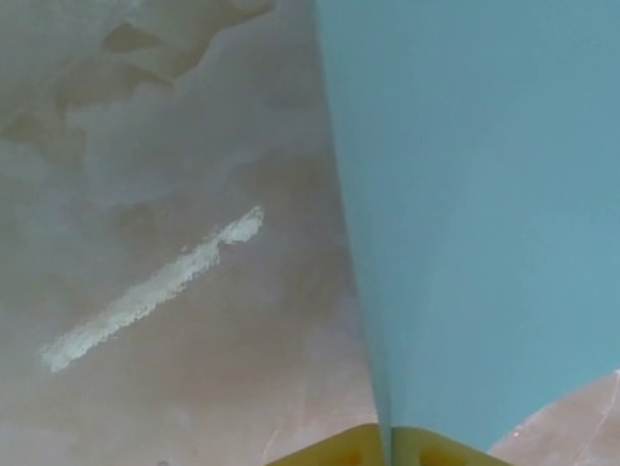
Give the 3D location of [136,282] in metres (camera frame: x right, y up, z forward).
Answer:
(-0.047, -0.014, 0.187)

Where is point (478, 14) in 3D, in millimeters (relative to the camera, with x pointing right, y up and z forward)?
(47, 62, 178)

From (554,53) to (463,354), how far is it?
0.09 m

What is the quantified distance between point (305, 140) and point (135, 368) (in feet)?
0.26

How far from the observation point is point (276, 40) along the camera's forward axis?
18.0 centimetres

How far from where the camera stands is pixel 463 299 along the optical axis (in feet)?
0.61

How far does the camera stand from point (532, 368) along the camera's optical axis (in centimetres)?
19.0

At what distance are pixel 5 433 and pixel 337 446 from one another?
0.465 feet

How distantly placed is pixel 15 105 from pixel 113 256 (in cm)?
4.7

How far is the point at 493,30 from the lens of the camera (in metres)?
0.18

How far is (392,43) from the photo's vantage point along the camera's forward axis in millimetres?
180

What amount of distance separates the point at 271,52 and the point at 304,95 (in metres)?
0.01

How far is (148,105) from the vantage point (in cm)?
18.2

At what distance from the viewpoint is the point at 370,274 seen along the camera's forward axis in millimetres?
187

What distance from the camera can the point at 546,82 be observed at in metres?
0.18

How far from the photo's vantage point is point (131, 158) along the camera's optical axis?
18.3cm

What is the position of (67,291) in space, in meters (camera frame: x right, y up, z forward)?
(-0.066, -0.016, 0.187)
